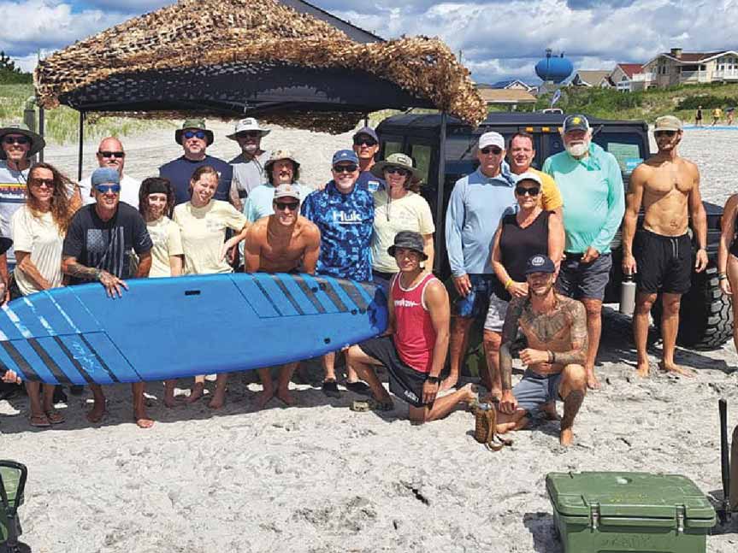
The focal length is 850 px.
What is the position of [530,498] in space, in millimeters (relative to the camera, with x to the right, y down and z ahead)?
(786, 1084, 4162)

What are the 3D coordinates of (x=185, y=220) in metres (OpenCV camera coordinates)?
(-1.11, -0.34, 5.07)

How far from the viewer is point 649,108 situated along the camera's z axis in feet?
166

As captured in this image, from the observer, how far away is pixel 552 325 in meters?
4.63

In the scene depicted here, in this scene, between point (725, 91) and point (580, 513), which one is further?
point (725, 91)

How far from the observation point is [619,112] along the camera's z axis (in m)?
48.3

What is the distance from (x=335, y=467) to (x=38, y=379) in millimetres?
1809

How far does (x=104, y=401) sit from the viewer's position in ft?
17.1

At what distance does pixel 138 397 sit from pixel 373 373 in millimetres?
1442

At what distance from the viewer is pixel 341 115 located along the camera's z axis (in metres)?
9.07

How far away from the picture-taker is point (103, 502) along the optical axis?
399 centimetres

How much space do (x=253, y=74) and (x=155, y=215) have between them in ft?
4.97

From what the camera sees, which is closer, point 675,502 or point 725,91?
point 675,502

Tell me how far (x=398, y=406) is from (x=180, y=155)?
1561cm

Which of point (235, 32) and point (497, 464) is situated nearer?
point (497, 464)

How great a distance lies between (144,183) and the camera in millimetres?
5015

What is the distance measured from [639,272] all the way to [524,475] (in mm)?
2067

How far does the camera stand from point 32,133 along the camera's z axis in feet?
17.3

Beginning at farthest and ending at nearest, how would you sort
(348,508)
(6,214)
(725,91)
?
(725,91) → (6,214) → (348,508)

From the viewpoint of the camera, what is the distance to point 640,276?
5840 millimetres

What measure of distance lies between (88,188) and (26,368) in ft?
4.35

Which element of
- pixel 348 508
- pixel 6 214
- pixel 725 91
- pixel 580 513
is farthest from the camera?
pixel 725 91

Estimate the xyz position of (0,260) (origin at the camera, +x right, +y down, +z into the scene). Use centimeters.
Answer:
(-199, -9, 451)
